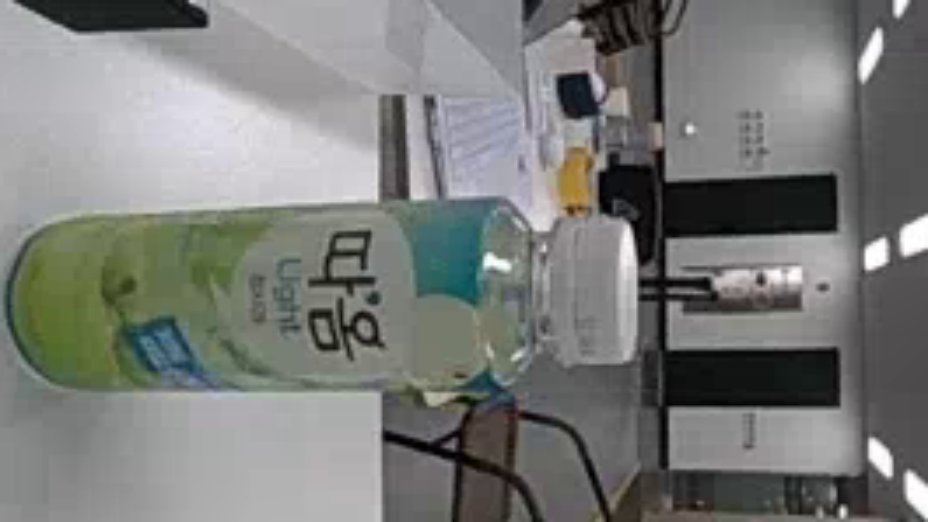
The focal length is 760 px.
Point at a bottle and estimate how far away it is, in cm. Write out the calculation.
Location: (299, 299)
Opposite edges: (8, 297), (635, 297)
Size in pixels = 635 - 8 = 627 px
True size ≈ 18.0 cm
Depth = focal length * true size / size in pixels = 760 * 18.0 / 627 = 21.8 cm
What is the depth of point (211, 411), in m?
0.309
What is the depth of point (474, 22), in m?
0.468
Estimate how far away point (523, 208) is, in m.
1.126
